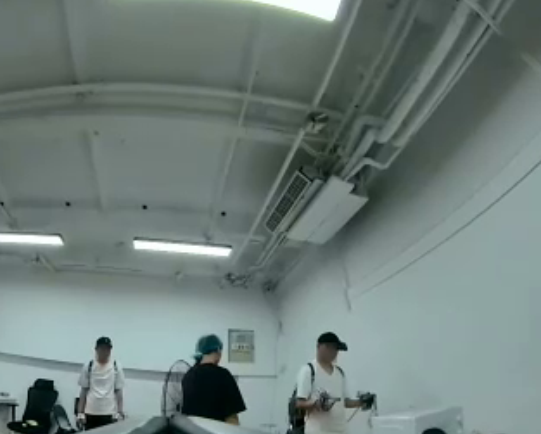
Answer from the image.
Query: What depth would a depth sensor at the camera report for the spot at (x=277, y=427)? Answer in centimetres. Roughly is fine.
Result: 355 cm
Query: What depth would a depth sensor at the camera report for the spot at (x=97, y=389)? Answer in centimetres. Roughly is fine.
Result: 190 cm
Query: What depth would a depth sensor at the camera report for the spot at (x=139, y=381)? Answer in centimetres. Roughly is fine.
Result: 312 cm
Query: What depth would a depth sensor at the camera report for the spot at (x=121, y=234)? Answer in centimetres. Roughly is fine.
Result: 353 cm
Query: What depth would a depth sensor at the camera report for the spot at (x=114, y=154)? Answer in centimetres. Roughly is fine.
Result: 259 cm
